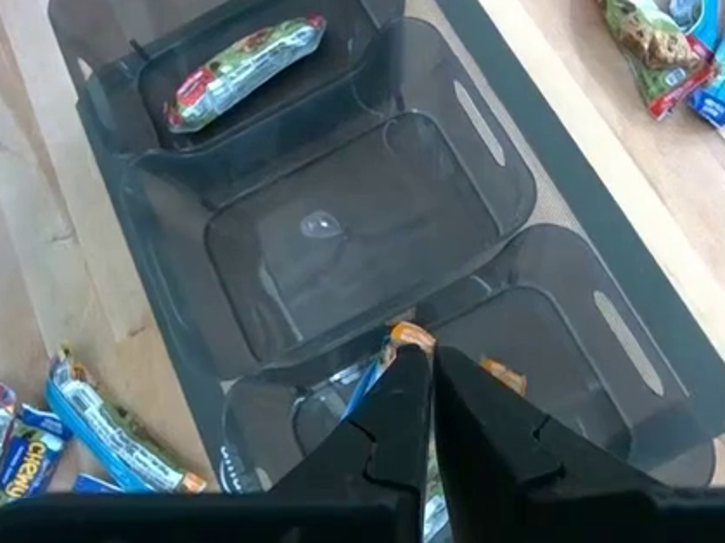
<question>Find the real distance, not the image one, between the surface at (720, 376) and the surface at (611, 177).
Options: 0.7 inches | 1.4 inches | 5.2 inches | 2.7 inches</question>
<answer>5.2 inches</answer>
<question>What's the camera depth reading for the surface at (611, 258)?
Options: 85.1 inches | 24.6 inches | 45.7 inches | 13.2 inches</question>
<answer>13.2 inches</answer>
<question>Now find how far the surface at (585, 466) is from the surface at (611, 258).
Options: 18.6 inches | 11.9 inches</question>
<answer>11.9 inches</answer>
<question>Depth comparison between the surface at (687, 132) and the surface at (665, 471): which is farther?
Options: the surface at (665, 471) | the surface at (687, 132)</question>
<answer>the surface at (687, 132)</answer>
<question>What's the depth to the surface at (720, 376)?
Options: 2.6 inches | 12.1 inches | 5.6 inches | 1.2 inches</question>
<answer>12.1 inches</answer>
